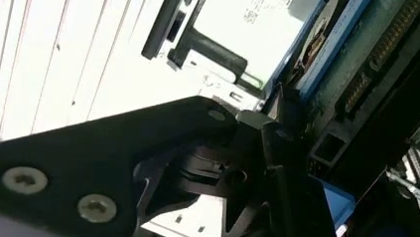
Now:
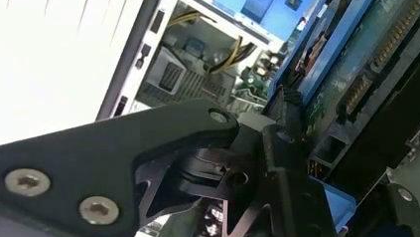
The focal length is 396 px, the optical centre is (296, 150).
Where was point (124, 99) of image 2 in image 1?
out of view
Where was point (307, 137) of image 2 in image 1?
moved
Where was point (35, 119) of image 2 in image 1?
out of view
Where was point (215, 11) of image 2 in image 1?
out of view
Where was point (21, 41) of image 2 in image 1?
out of view
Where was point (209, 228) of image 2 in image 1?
hidden
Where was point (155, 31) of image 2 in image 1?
out of view
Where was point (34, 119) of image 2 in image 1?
out of view
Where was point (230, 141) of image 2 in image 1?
on the gripper
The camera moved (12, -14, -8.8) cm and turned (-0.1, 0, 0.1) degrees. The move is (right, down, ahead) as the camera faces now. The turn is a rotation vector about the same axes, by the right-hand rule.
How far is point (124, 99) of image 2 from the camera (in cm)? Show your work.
Same point in image 1: out of view, so can't triangulate
Depth ≈ 34.1 cm
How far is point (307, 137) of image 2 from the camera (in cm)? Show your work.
Same point in image 1: it moved, so can't triangulate
Depth ≈ 12.7 cm
